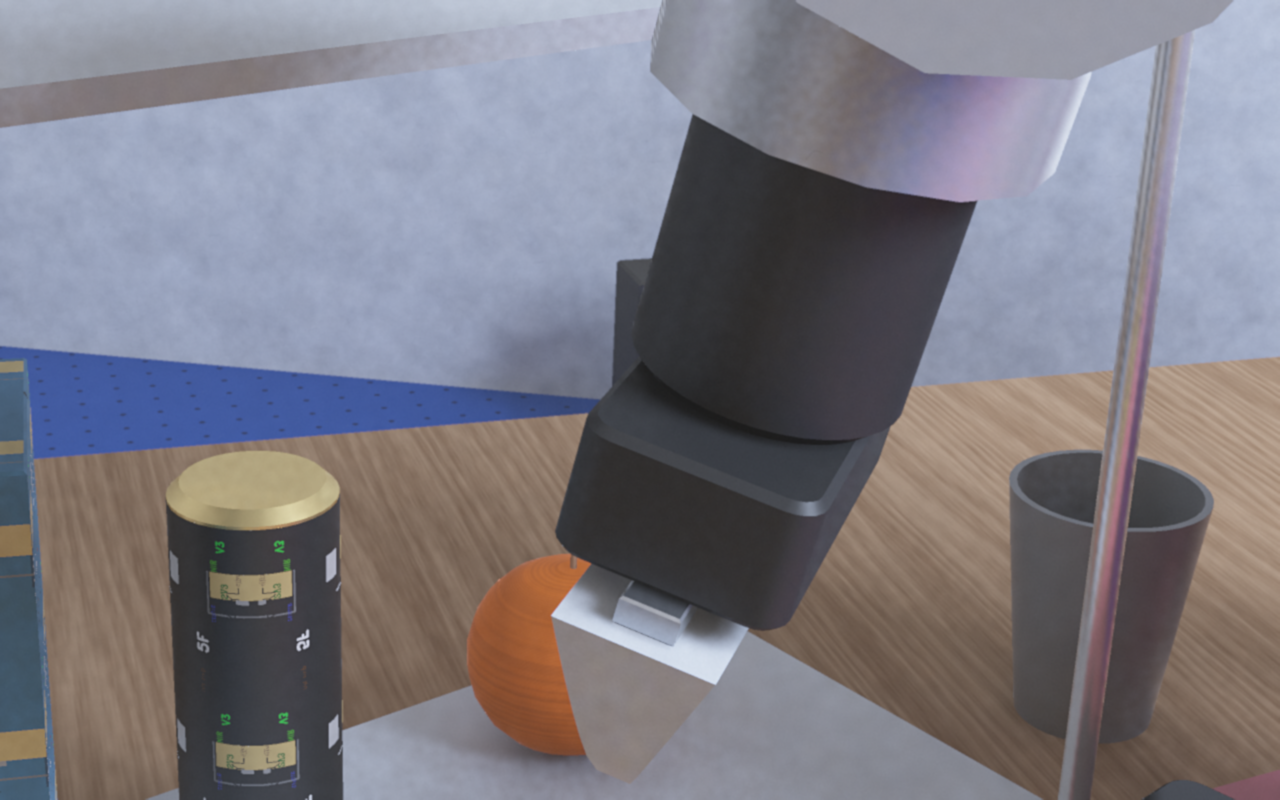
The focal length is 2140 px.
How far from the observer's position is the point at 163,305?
3.222 metres

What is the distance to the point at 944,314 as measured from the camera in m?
3.057

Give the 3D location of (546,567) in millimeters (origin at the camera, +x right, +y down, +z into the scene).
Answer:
(-33, 60, 763)

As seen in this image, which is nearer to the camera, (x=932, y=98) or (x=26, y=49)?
(x=932, y=98)

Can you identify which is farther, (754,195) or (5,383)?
(5,383)

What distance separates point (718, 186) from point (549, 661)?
1.277ft

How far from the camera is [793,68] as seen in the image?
34.4 centimetres

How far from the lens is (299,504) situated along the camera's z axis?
64.8 centimetres

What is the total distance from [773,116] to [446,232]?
279.3 cm

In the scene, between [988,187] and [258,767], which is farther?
[258,767]

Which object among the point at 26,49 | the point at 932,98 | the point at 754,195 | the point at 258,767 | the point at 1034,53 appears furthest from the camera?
the point at 258,767

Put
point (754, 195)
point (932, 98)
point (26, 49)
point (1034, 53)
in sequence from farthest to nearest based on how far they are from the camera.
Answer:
point (26, 49) > point (754, 195) > point (932, 98) > point (1034, 53)

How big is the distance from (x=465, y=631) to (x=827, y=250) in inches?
21.12

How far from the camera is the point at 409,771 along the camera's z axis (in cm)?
76.0

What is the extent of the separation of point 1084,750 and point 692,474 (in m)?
0.404

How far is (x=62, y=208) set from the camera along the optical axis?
318.9 cm

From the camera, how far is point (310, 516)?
0.649m

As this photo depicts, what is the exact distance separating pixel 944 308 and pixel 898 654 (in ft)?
7.267

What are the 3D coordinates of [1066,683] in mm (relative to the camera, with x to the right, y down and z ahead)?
(160, 107, 806)

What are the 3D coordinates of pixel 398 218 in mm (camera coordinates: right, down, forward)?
(-352, -264, 3120)

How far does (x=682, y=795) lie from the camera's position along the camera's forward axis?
2.470ft

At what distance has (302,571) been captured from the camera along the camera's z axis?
0.653 meters

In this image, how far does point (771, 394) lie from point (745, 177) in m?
0.040
